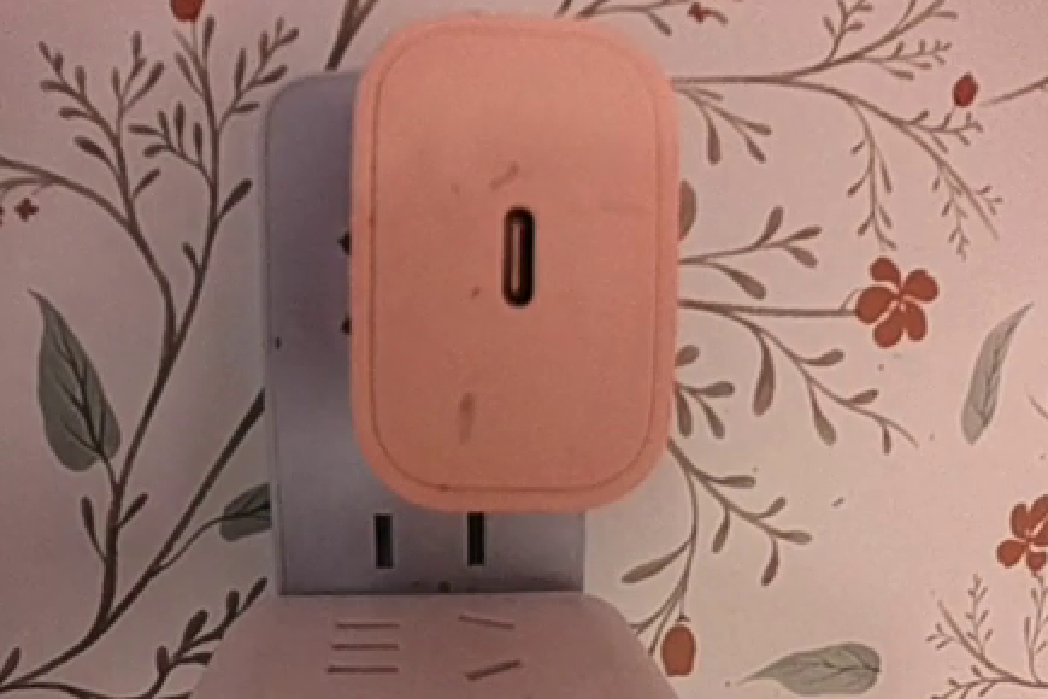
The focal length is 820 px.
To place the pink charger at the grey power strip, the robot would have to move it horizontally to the left in the image.
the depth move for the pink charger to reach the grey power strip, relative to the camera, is farther
